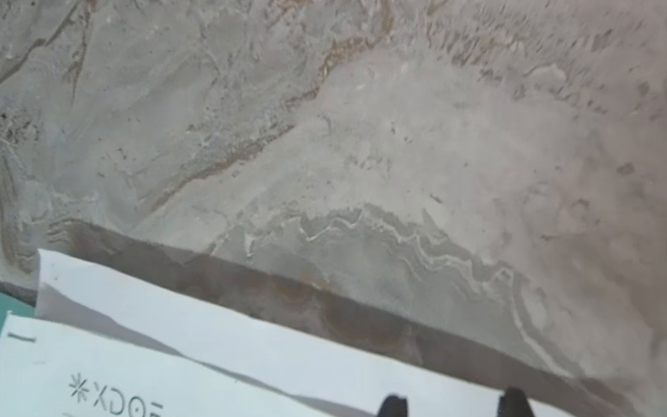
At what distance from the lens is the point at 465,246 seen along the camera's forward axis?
13.4 cm

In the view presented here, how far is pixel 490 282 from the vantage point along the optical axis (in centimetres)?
13.0

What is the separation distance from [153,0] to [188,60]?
0.04m

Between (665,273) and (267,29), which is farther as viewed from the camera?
(267,29)

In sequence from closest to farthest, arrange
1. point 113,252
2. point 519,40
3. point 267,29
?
point 519,40
point 267,29
point 113,252

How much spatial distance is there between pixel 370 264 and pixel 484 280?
0.04 meters

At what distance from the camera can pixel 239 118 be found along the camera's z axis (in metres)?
0.18

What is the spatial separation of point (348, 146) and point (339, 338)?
0.174 feet

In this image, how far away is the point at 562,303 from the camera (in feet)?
0.39

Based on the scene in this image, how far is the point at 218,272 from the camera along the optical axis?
186 millimetres

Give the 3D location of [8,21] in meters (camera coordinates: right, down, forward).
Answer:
(-0.156, -0.090, 0.280)

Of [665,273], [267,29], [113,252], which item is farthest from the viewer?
[113,252]

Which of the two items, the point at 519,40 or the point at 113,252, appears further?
the point at 113,252

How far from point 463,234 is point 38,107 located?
21.1cm

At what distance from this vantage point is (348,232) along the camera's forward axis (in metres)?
0.16

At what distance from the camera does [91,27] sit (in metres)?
0.24

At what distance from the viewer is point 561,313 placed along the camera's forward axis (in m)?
0.12

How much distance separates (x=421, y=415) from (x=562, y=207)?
0.06 metres

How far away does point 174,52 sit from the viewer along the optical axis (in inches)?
8.17

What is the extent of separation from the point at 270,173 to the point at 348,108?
0.04 metres

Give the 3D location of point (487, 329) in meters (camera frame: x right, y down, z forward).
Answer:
(0.040, 0.029, 0.130)

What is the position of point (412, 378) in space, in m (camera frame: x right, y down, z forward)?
(0.022, 0.042, 0.139)
